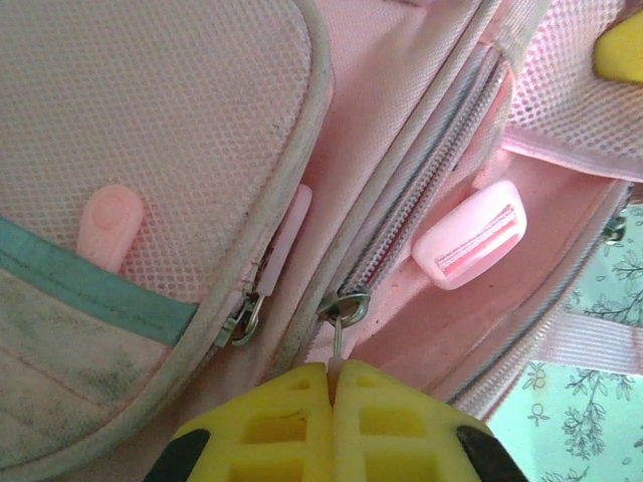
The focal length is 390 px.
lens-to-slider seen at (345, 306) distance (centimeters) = 10.1
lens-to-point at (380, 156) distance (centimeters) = 10.3
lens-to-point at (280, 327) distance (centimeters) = 9.9
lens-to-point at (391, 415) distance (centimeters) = 7.2
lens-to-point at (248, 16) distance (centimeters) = 9.9
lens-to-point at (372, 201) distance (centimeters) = 10.2
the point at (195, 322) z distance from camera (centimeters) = 8.9
